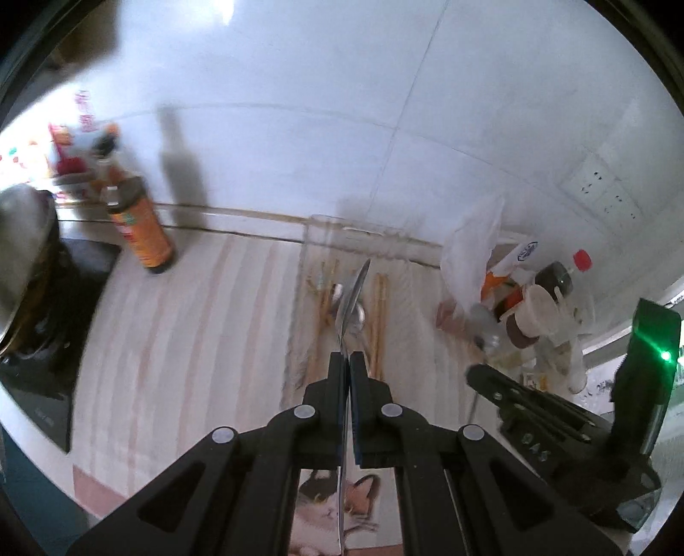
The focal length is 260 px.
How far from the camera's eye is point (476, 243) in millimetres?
328

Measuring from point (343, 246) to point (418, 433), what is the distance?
1.298ft

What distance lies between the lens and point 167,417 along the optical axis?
0.27m

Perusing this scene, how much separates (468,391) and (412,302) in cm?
18.2

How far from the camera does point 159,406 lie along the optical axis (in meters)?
0.27

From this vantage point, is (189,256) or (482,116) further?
(189,256)

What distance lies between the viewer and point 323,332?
14.83 inches

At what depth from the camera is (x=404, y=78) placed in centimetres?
19.8

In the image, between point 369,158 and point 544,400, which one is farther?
point 369,158

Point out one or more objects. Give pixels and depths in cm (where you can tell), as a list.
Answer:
- striped cloth (193, 334): 33.2 cm
- clear plastic tray (314, 223)
- tiled wall (342, 107): 23.8 cm
- metal spoon (353, 295)
- orange-labelled sauce bottle (141, 223): 26.4 cm

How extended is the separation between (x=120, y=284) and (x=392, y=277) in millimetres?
483

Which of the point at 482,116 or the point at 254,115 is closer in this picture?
the point at 482,116

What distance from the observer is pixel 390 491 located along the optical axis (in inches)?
11.14

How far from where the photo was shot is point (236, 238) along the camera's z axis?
420 millimetres

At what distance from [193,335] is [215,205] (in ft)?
0.70

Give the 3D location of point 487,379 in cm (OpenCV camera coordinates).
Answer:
(10.6, 6.6, 16.5)

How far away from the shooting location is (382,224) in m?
0.41

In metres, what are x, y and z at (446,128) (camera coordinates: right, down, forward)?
(0.118, -0.187, 0.246)
